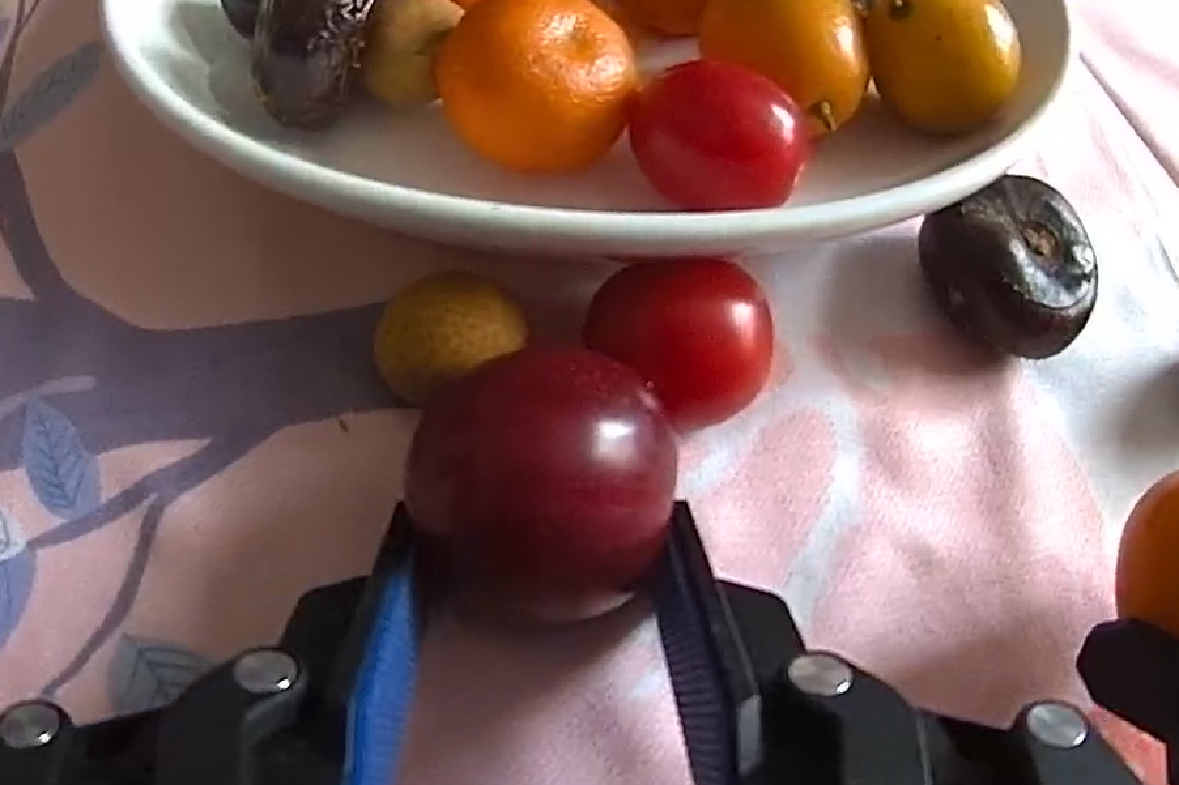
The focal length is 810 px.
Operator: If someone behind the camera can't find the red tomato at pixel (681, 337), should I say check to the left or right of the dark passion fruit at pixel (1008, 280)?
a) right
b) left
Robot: b)
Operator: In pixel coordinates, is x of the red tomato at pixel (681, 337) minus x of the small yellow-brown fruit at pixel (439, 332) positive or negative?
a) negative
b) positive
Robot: b)
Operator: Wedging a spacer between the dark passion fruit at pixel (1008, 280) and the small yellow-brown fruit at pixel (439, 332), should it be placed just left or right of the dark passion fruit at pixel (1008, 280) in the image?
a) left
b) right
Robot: a)
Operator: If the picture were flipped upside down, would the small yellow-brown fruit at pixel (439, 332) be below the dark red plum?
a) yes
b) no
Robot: a)
